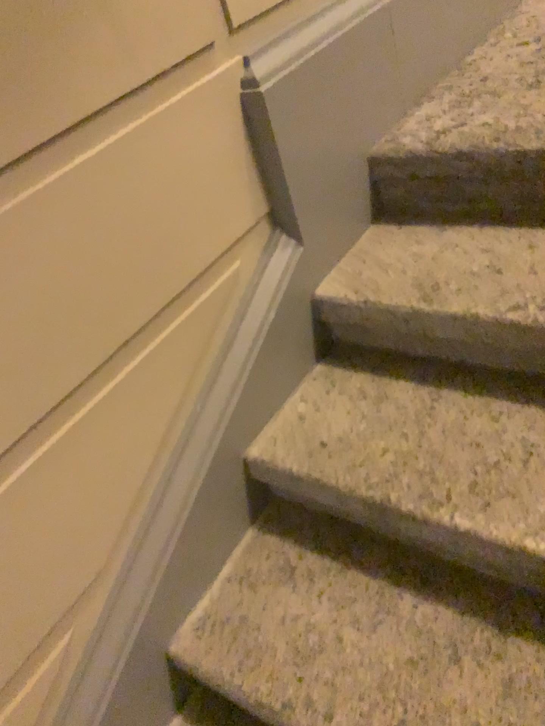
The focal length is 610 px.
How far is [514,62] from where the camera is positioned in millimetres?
1570

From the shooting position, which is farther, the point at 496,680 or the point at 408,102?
the point at 408,102

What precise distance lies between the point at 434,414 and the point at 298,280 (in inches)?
14.8

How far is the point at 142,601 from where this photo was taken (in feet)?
3.44

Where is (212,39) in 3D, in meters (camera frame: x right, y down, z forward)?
(-0.10, -0.53, 1.02)

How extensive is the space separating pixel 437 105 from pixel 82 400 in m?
1.10

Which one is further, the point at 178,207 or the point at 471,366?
the point at 471,366

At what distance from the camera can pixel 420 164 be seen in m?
1.32

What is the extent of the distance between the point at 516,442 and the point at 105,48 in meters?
0.88

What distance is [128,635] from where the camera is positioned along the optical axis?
1.03 meters

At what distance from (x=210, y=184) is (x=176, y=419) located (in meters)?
0.42

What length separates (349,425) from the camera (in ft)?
3.82

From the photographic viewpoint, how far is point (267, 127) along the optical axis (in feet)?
3.62

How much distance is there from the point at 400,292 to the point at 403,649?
0.63 meters

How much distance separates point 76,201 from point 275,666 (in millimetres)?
795

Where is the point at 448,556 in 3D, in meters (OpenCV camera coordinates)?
(0.31, 0.35, 1.06)

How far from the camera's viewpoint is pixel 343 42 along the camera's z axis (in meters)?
1.24

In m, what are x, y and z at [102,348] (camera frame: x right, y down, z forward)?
(-0.26, -0.01, 0.93)

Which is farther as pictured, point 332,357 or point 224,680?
point 332,357

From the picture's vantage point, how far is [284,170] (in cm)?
114

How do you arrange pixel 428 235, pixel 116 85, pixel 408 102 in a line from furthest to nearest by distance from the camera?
pixel 408 102 → pixel 428 235 → pixel 116 85

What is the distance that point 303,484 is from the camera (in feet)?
3.67

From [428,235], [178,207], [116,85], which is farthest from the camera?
[428,235]
